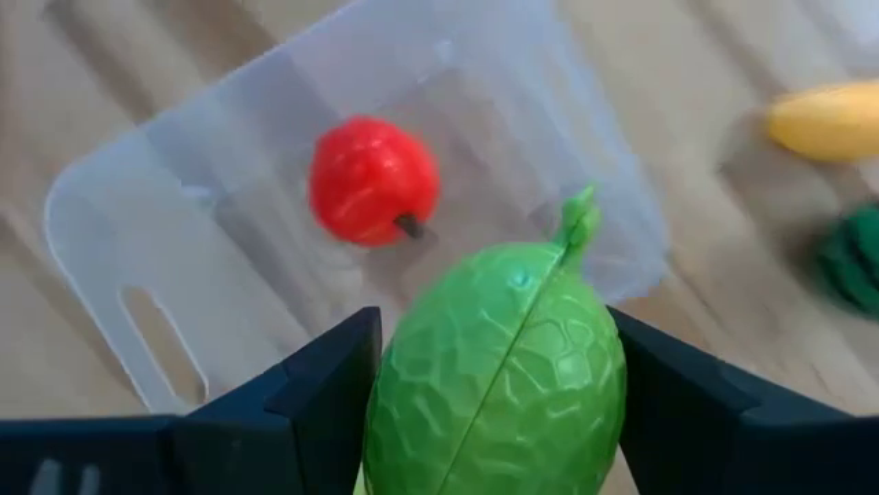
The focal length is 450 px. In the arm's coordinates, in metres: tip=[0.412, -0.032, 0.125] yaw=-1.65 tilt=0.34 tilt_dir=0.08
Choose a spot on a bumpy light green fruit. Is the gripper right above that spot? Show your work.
Bumpy light green fruit: pixel (496, 371)
Spot straight below the gripper: (487, 326)
Gap right in the picture ≈ 0.000 m
Gap up in the picture ≈ 0.000 m
Picture right, in the arm's axes = (cos(yaw), sin(yaw)) = (cos(-1.65), sin(-1.65)) = (-0.079, -0.997)
Picture up, in the arm's axes = (-sin(yaw), cos(yaw)) = (0.997, -0.079)
Move = gap right × picture right + gap up × picture up = 0.000 × (-0.079, -0.997) + 0.000 × (0.997, -0.079) = (0.000, 0.000) m
New position = tip + move = (0.412, -0.032) + (0.000, 0.000) = (0.412, -0.032) m
Distance to move = √(0.000² + 0.000²) = 0.000 m
Lined up (within 0.02 m)? 0.000 < 0.02, so yes
